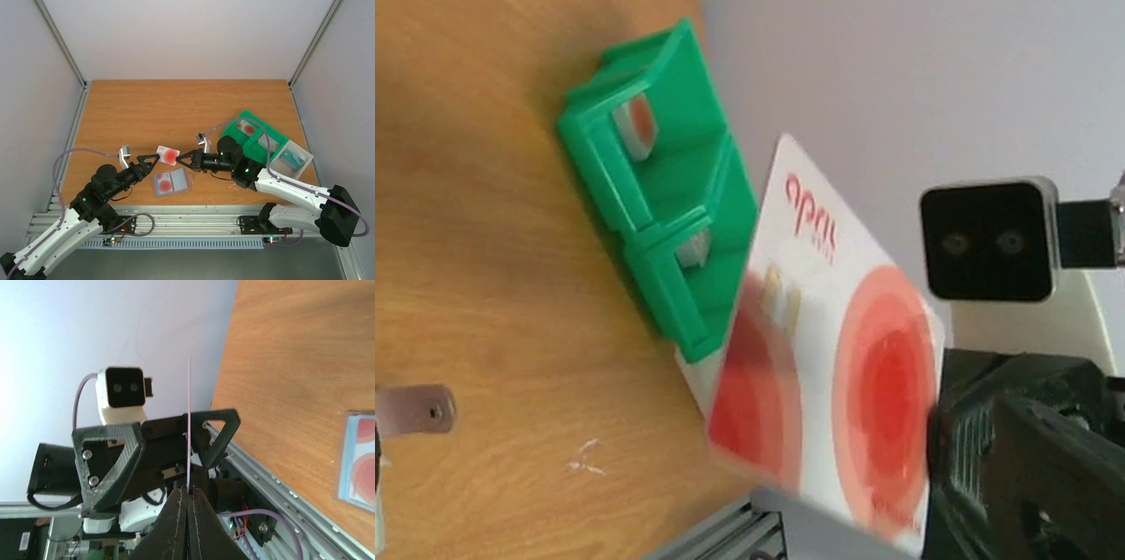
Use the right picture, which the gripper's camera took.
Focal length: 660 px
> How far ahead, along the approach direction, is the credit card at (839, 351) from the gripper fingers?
2.5 cm
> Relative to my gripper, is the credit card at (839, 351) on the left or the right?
right
